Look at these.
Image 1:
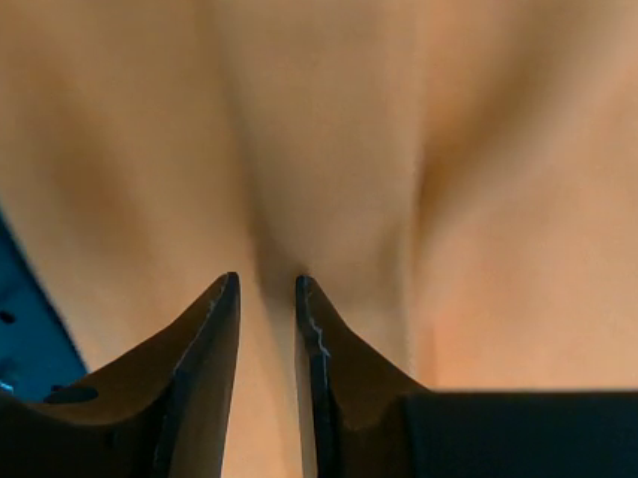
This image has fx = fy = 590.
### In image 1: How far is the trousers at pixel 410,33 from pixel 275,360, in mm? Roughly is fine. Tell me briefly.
Around 110 millimeters.

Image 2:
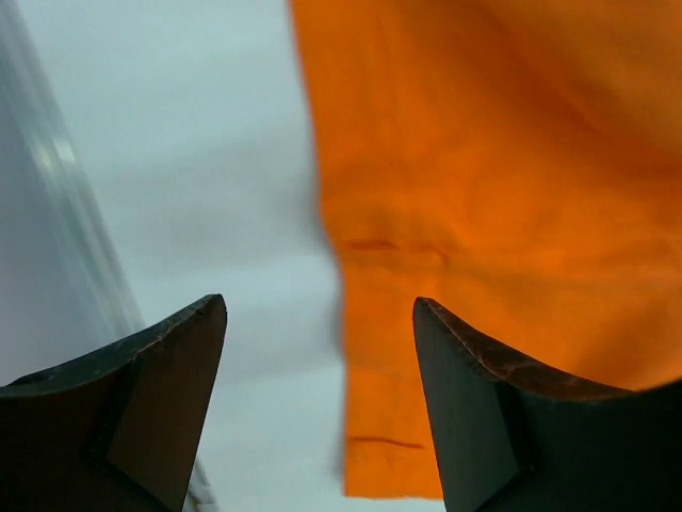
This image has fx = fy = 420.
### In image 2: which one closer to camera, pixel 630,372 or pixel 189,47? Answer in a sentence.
That's pixel 189,47.

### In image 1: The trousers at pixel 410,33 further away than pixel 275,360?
No.

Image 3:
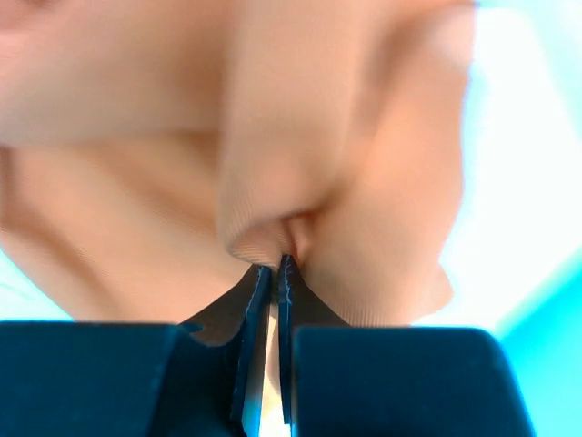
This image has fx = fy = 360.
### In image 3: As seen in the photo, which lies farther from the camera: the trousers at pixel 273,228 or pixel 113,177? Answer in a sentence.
I think pixel 113,177.

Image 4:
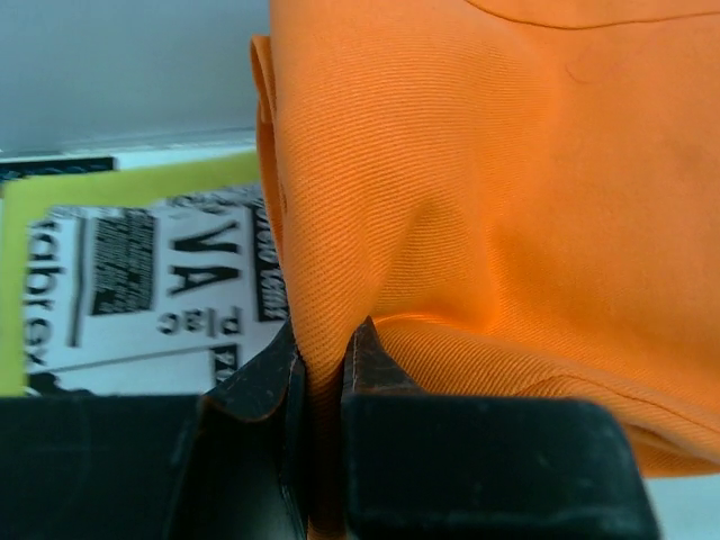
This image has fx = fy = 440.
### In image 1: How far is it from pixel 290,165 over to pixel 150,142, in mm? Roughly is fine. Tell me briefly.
Roughly 35 millimeters.

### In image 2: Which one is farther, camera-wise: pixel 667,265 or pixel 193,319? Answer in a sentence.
That's pixel 667,265.

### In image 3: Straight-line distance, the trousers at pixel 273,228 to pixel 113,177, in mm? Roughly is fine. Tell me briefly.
Somewhere around 94 millimeters.

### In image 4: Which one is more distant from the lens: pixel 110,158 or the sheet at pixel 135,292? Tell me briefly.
Farther: pixel 110,158

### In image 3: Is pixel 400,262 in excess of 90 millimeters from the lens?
Yes.

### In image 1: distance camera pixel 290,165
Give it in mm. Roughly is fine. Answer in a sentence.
It's 138 millimeters away.

